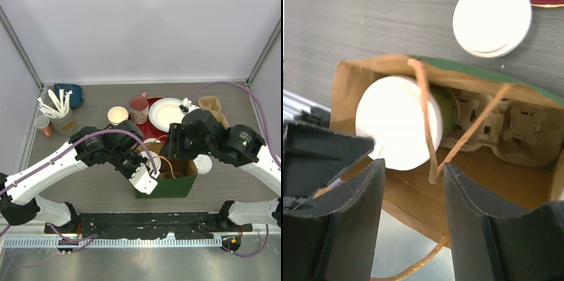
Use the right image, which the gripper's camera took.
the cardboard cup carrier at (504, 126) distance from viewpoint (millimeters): 353
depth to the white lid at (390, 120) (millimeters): 212
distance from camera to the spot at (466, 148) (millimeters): 361
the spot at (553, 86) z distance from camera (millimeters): 357
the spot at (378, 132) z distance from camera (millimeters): 221
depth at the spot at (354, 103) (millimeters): 244
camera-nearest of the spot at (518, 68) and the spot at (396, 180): spot at (396, 180)
